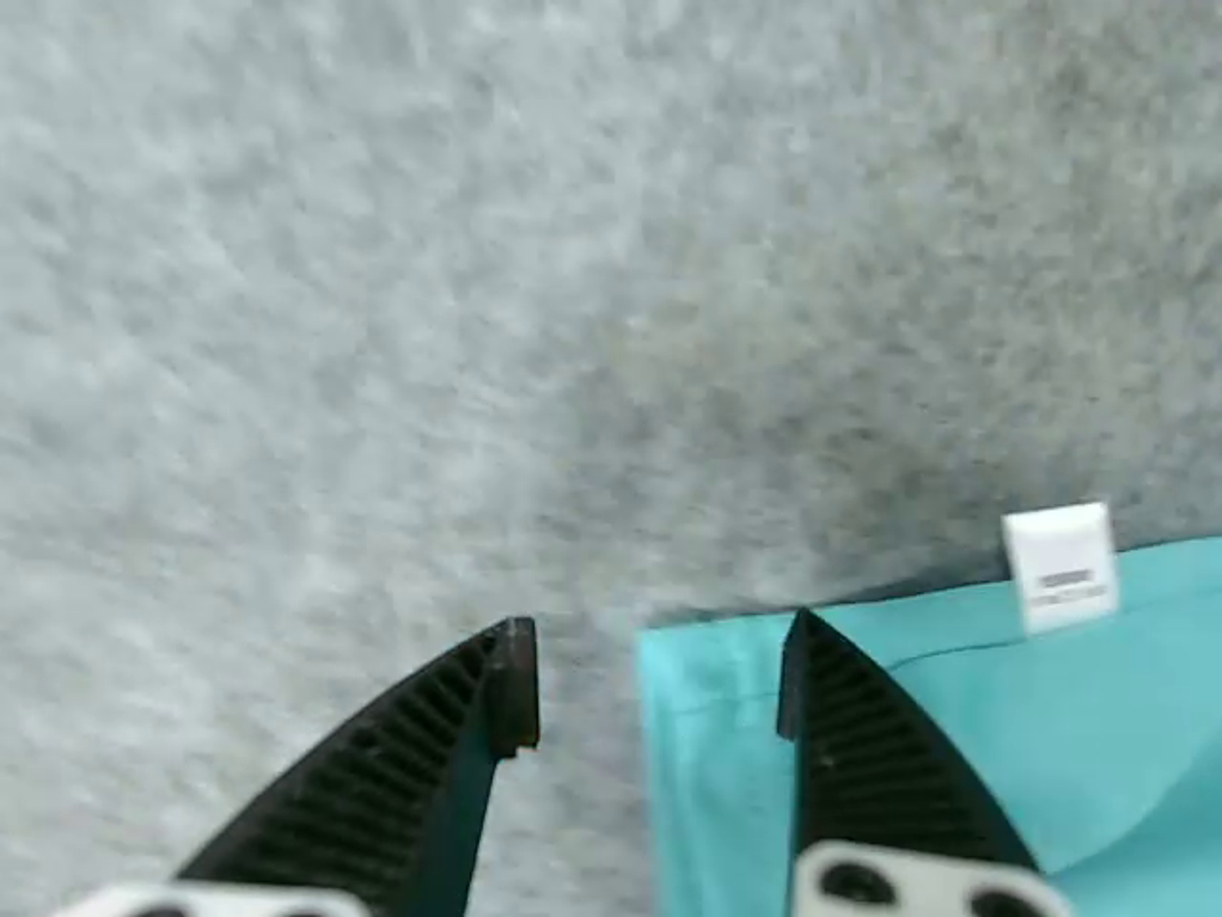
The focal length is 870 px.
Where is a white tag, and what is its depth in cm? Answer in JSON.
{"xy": [1054, 566], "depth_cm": 13.8}
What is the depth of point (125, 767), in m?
0.155
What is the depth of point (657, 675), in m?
0.146
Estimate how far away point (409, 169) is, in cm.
11.7
